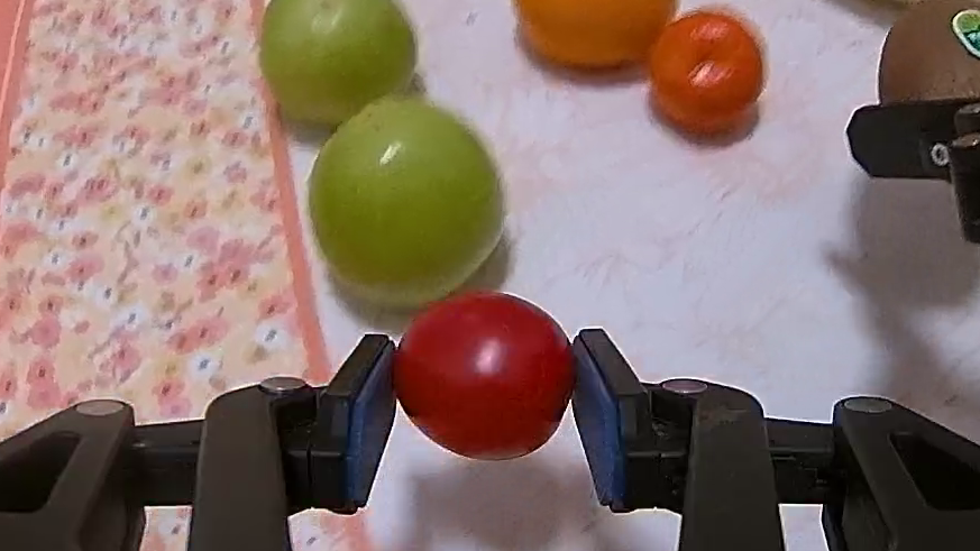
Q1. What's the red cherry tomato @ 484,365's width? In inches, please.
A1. ~1.2 inches

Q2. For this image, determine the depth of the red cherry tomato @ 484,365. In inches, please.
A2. ~5.4 inches

